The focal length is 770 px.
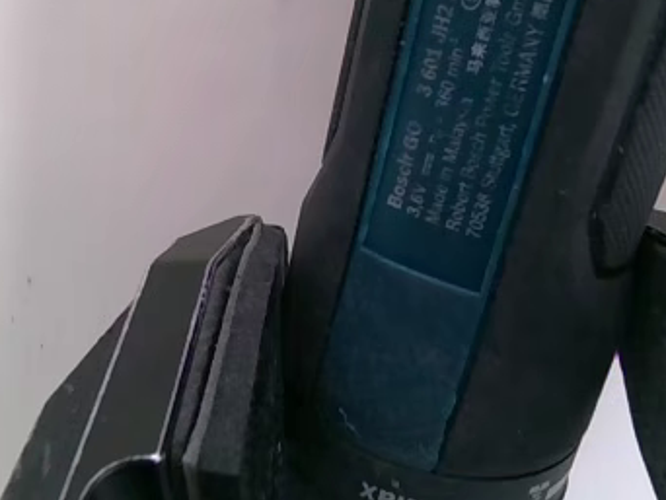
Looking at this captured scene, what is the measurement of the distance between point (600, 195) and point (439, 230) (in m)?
0.01

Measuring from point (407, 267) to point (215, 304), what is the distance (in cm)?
1.9

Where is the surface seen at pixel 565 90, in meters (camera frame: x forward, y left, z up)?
(0.064, -0.020, 0.014)

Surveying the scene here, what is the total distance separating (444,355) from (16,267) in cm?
9.8

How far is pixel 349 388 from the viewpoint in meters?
0.08

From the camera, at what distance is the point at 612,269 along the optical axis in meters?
0.07

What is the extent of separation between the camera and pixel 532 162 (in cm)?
6.7

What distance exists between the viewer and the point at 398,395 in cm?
7.9

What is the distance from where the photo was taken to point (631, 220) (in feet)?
0.24

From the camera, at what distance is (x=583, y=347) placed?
7.7 cm

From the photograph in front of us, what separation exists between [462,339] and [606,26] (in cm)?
3.2

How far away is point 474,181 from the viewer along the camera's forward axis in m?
0.07

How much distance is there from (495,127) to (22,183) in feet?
0.32

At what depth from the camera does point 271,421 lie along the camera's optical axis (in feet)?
0.25

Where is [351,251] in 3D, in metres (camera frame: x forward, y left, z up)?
(0.077, -0.002, 0.000)

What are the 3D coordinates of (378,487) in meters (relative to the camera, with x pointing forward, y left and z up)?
(0.084, -0.005, -0.025)

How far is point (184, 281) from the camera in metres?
0.07

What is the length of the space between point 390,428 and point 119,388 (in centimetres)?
2.9
